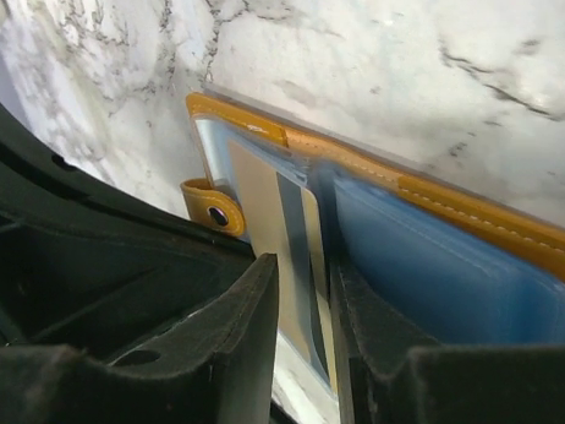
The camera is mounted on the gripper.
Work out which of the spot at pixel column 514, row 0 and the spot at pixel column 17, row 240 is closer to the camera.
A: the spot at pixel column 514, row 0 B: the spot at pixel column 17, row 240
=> A
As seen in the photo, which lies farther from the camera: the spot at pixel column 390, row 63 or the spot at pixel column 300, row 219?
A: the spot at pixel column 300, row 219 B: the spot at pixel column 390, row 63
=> A
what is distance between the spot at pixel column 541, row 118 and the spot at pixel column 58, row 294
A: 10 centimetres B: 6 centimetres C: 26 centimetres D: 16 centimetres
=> D
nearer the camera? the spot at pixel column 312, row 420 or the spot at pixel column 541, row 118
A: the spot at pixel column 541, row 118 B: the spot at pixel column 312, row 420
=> A
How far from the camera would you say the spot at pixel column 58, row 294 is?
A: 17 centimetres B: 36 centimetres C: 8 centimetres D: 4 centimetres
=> A
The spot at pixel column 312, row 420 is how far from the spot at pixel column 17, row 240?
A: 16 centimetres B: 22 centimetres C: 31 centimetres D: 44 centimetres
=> A
